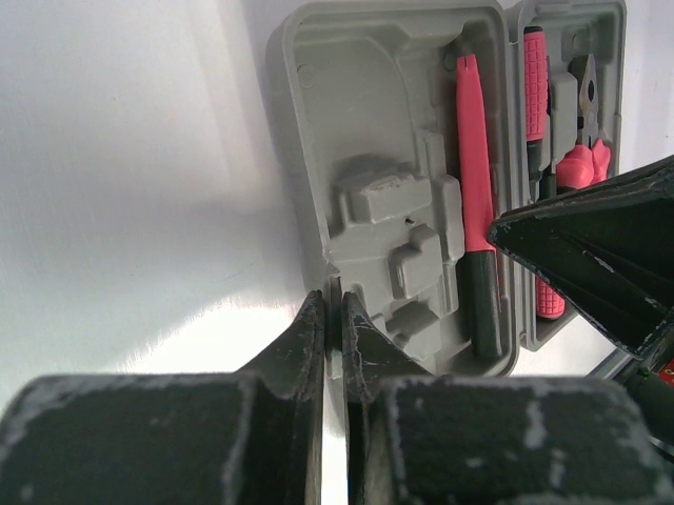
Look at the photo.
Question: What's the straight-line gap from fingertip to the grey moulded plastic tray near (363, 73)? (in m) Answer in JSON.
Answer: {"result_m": 0.096}

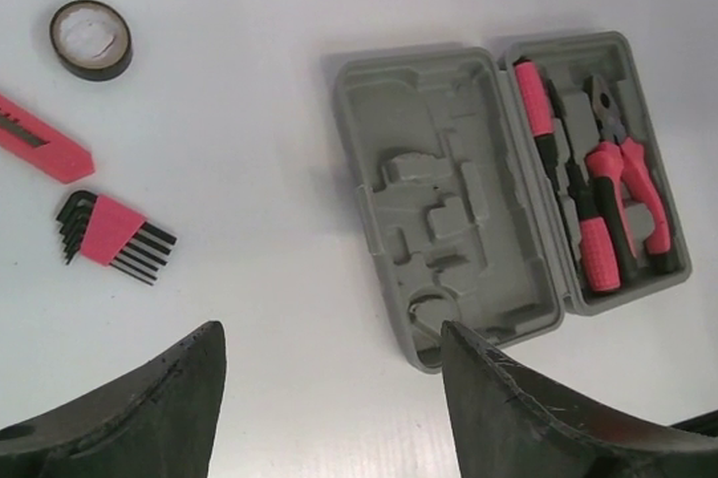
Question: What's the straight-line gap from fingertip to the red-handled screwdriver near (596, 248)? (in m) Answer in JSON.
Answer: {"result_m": 0.293}

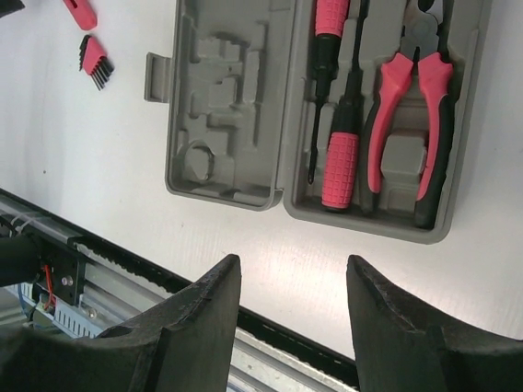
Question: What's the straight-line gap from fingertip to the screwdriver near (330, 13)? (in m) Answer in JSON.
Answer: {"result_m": 0.188}

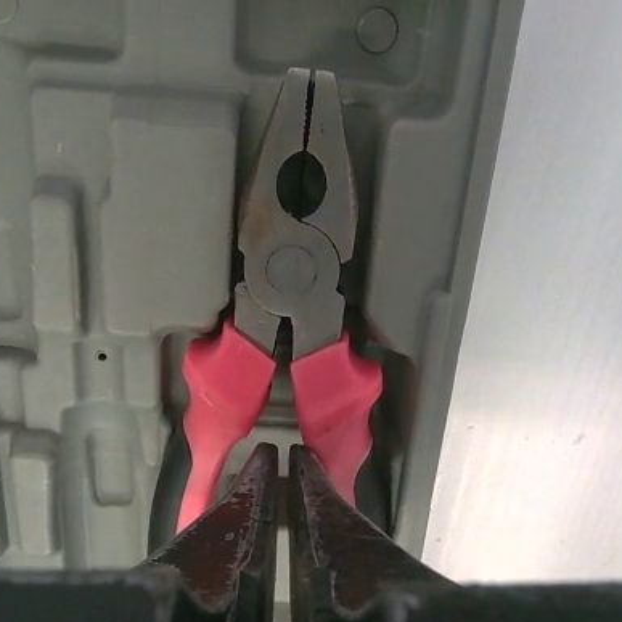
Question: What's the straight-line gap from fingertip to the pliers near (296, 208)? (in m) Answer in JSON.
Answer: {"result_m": 0.058}

